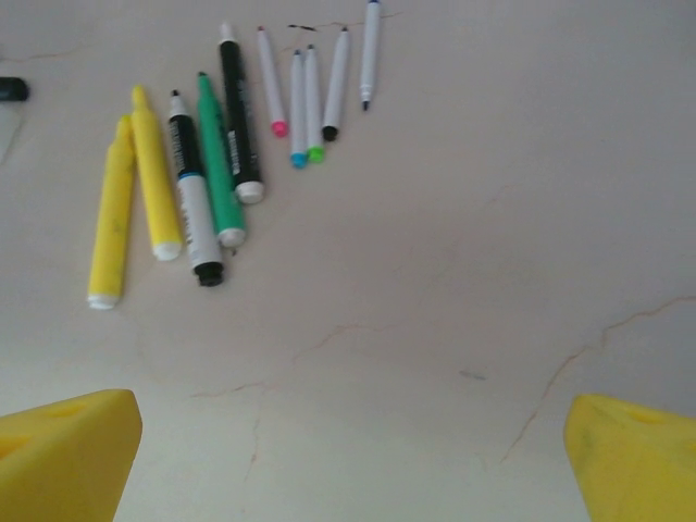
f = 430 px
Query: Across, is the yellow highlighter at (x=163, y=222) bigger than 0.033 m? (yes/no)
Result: no
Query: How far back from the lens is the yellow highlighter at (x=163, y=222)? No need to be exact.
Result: 0.24 m
